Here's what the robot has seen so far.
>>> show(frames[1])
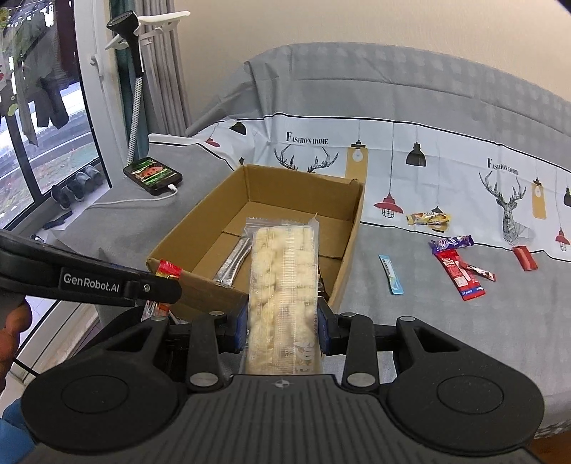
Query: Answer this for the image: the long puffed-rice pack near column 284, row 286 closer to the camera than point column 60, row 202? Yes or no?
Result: yes
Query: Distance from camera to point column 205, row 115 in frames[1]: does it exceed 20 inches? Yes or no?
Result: yes
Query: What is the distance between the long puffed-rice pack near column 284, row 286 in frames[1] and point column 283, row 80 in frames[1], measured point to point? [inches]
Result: That's roughly 30 inches.
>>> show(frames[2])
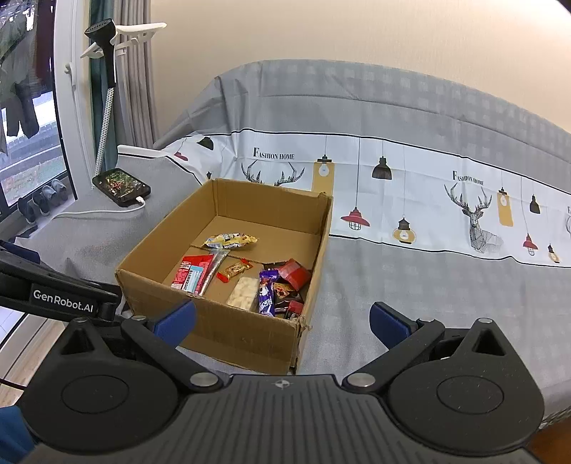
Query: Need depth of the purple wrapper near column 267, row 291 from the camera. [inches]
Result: Looks like 16 inches.
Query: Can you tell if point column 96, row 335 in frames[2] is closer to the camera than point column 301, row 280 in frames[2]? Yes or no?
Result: yes
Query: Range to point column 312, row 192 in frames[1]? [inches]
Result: I'd say 23 inches.
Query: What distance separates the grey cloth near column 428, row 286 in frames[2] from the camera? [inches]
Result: Depth: 20 inches.
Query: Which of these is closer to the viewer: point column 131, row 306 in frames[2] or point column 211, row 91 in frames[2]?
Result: Should be point column 131, row 306 in frames[2].
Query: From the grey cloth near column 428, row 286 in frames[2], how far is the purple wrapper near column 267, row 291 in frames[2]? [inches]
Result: approx 14 inches
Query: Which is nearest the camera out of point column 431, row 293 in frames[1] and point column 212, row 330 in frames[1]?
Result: Point column 212, row 330 in frames[1] sits closer.
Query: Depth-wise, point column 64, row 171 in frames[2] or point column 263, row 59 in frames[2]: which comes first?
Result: Point column 263, row 59 in frames[2] is closest.
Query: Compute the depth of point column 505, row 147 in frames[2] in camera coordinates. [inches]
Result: Close to 24 inches.
